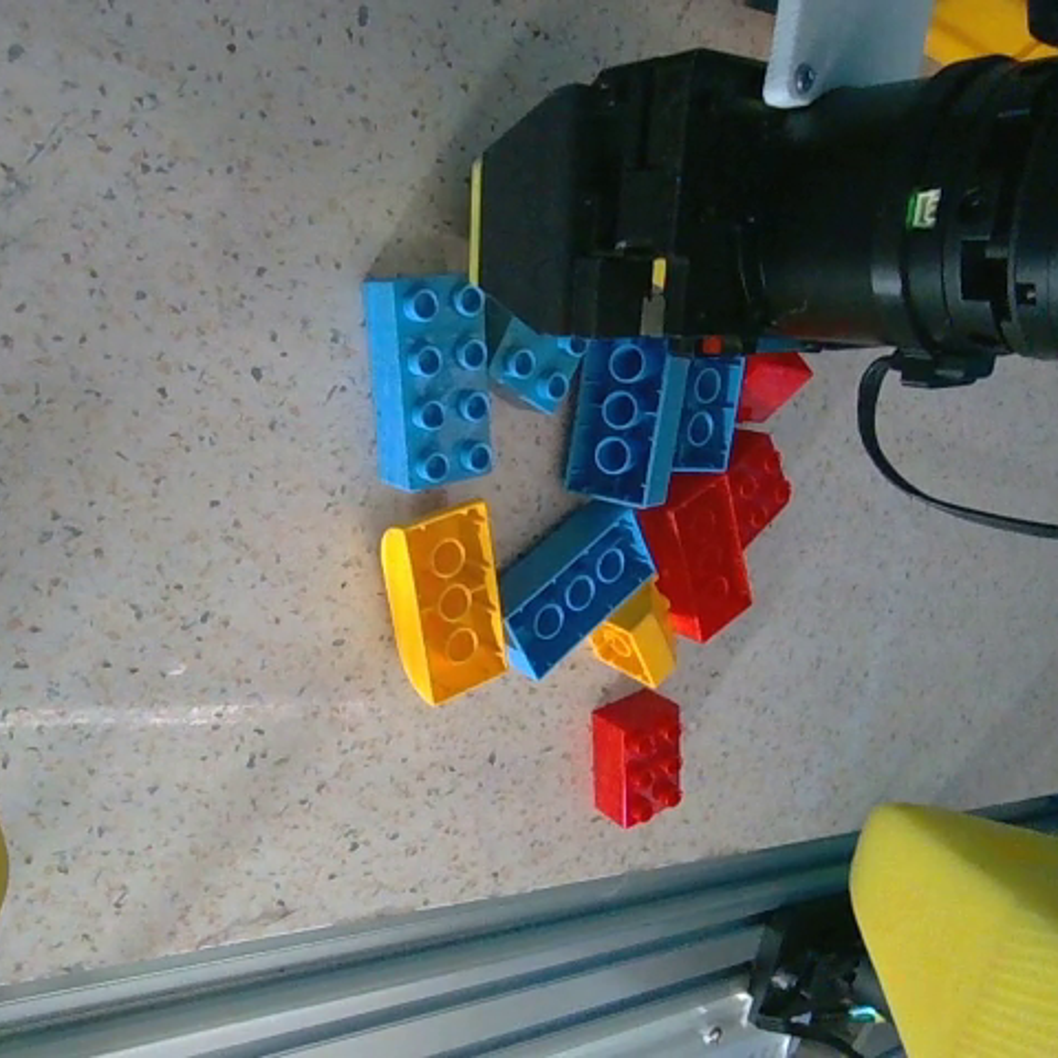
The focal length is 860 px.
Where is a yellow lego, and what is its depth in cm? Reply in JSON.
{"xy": [439, 563], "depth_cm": 27.5}
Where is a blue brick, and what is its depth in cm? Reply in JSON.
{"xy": [428, 353], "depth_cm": 25.3}
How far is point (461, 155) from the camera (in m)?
0.267
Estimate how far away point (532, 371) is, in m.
0.276
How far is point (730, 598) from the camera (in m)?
0.350
